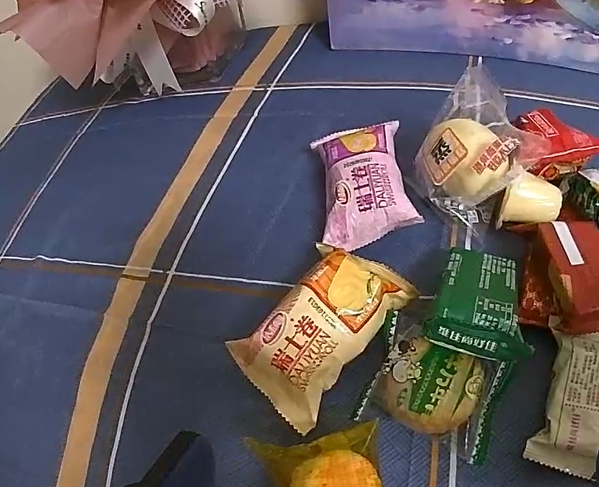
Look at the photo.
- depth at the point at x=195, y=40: 44.5cm
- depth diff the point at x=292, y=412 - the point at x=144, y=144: -21.3cm
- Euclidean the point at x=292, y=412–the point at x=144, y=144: 32.0cm
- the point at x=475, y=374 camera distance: 20.1cm
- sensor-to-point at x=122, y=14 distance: 34.9cm
